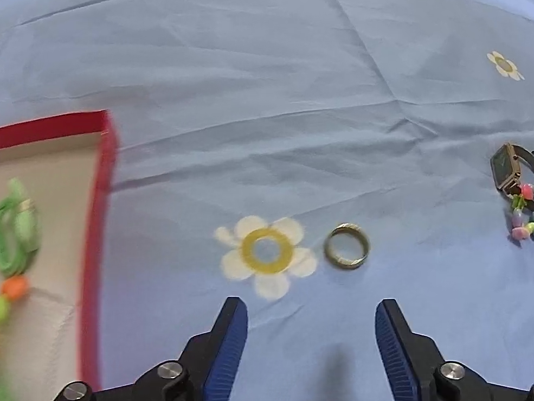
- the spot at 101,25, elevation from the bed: 0 millimetres.
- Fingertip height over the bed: 29 millimetres.
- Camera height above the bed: 161 millimetres.
